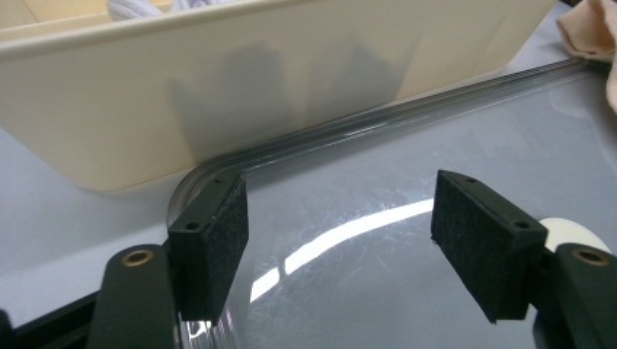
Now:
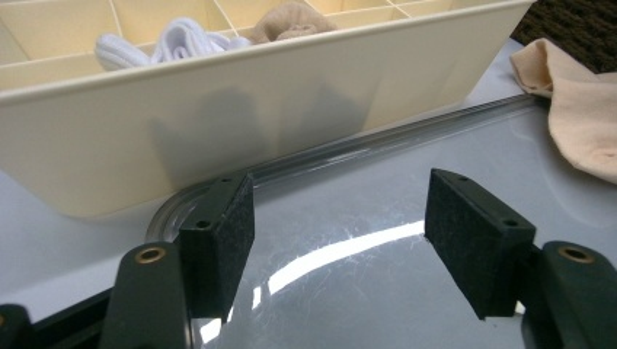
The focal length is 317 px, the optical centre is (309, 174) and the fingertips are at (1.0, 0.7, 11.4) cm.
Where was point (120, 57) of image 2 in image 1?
[132, 10]
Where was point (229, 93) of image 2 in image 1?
[254, 51]
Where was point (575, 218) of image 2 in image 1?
out of view
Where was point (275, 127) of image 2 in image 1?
[304, 92]
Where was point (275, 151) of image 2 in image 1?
[303, 121]
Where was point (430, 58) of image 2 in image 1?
[476, 14]
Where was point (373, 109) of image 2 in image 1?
[409, 74]
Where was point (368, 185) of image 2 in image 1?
[403, 157]
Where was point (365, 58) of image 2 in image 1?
[406, 12]
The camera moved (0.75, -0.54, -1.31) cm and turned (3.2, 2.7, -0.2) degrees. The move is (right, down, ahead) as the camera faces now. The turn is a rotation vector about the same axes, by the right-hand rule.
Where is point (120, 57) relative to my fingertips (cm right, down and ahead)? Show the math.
Same point in image 1: (132, 10)
Lens distortion: small
Without the rotation = (132, 10) rotated by (-3.2, -2.7, 0.2) degrees = (118, 27)
Shift in y = 27 - 57 = -30 px
Pixels from centre = 27 - 174 = -147 px
Depth = (focal length * move down - pixels from centre * move ahead) / shift = (317 * (-0.54) - (-147) * (-1.31)) / (-30) = (-171.18 - 192.57) / (-30) = -363.75 / (-30) = 12.1 cm
Right of the camera = (x - centre x) * depth / focal length = (120 - 309) * 12.1 / 317 = -7.2 cm
Down from the camera = (y - centre y) * depth / focal length = (57 - 174) * 12.1 / 317 = -4.5 cm
From the fingertips = (right, down, depth) - fingertips = (-7.2, -4.5, 12.1) - (1.0, 0.7, 11.4) = (-8.2, -5.2, 0.7) cm
Between the fingers? no
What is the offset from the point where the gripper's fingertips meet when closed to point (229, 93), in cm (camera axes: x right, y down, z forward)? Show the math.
Same point in image 1: (254, 51)
Lens distortion: small
Without the rotation = (254, 51) rotated by (-3.2, -2.7, 0.2) degrees = (240, 70)
Shift in y = 70 - 93 = -23 px
Pixels from centre = 70 - 174 = -104 px
Depth = (focal length * move down - pixels from centre * move ahead) / shift = (317 * (-0.54) - (-104) * (-1.31)) / (-23) = (-171.18 - 136.24) / (-23) = -307.42 / (-23) = 13.4 cm
Right of the camera = (x - centre x) * depth / focal length = (229 - 309) * 13.4 / 317 = -3.4 cm
Down from the camera = (y - centre y) * depth / focal length = (93 - 174) * 13.4 / 317 = -3.4 cm
From the fingertips = (right, down, depth) - fingertips = (-3.4, -3.4, 13.4) - (1.0, 0.7, 11.4) = (-4.4, -4.1, 2.0) cm
Between the fingers? no
